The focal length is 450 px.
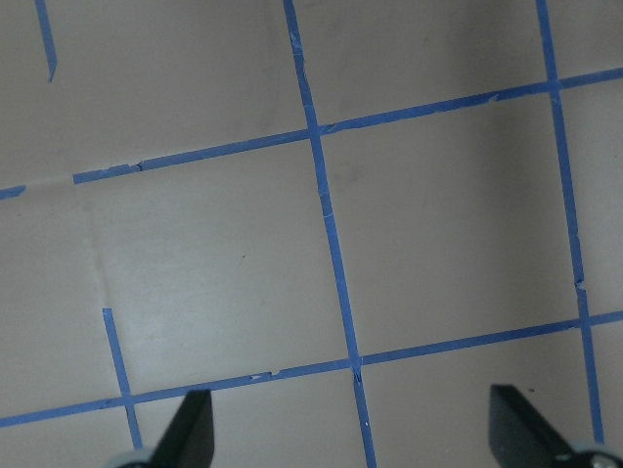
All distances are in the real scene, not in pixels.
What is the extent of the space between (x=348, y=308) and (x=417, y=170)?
15.6 centimetres

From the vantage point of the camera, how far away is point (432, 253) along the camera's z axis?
0.458 metres

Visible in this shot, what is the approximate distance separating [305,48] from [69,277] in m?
0.336

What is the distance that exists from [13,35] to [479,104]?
1.535 ft

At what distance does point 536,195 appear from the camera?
1.468ft

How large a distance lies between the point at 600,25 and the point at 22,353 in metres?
0.674

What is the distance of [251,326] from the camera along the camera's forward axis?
47.3 centimetres

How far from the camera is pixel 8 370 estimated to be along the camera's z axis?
48.6 centimetres

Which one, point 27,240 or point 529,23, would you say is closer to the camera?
point 529,23

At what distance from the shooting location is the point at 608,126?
43.7cm

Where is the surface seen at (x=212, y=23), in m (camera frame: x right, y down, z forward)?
(-0.097, -0.206, 0.442)

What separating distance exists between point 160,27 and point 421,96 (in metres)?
0.264

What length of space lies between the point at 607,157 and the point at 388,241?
23.1cm

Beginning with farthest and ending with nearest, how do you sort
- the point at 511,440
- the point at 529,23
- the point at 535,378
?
the point at 535,378
the point at 529,23
the point at 511,440

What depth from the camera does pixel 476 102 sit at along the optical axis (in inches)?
17.32

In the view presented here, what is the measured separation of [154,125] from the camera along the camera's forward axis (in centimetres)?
45.4

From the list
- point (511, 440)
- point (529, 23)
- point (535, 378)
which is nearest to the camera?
point (511, 440)

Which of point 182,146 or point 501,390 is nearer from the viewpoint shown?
point 501,390

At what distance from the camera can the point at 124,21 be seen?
0.445 metres

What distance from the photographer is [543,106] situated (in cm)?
43.8

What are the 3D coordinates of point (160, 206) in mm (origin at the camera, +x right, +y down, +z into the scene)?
(-153, -28, 463)

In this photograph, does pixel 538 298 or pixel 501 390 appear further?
pixel 538 298

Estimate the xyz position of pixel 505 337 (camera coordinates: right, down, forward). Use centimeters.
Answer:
(19.9, 10.6, 46.4)
